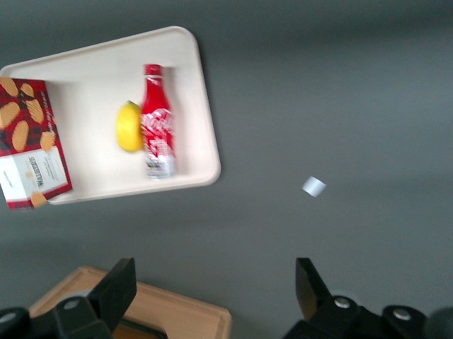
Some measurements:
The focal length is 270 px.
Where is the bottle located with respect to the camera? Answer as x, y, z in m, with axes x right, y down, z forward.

(-0.115, -0.093, 0.430)

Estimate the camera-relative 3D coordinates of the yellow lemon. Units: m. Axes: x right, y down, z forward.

(-0.161, -0.052, 0.439)

